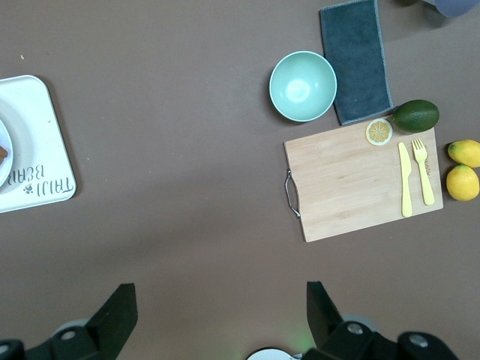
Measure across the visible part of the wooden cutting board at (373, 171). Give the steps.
Real size ≈ 32.2 cm
Endpoints: (297, 191), (436, 156)
Size in pixels = √((436 - 297)² + (191 - 156)²) = 143 px
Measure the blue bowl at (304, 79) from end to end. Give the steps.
Real size ≈ 13.4 cm
Endpoints: (303, 51), (303, 121)
Size in pixels = 121 - 51 = 70 px
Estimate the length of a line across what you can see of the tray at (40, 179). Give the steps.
Real size ≈ 26.6 cm
Endpoints: (38, 79), (38, 205)
Size in pixels = 205 - 79 = 126 px
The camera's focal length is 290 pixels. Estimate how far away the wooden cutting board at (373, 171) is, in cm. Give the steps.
Depth = focal length × real size / size in pixels = 290 × 32.2 / 143 = 65.3 cm
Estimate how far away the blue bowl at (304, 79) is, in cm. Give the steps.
Depth = focal length × real size / size in pixels = 290 × 13.4 / 70 = 55.5 cm
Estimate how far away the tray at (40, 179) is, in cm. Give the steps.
Depth = focal length × real size / size in pixels = 290 × 26.6 / 126 = 61.2 cm
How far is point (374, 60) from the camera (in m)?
0.606
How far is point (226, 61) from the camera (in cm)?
59.8
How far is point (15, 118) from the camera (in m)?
0.599
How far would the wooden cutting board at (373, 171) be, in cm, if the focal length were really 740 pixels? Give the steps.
Depth = focal length × real size / size in pixels = 740 × 32.2 / 143 = 166.6 cm
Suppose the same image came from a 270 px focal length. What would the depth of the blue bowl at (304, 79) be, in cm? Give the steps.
Depth = focal length × real size / size in pixels = 270 × 13.4 / 70 = 51.7 cm
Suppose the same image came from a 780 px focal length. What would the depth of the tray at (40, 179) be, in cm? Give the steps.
Depth = focal length × real size / size in pixels = 780 × 26.6 / 126 = 164.7 cm
